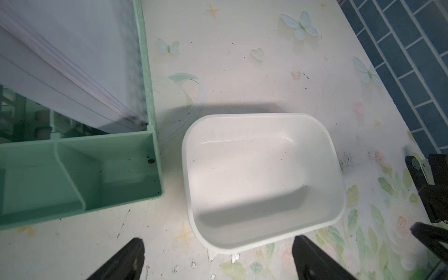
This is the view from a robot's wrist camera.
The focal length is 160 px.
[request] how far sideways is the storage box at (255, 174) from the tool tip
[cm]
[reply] right: 6.3
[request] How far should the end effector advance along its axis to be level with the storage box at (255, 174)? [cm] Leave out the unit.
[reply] 16.9
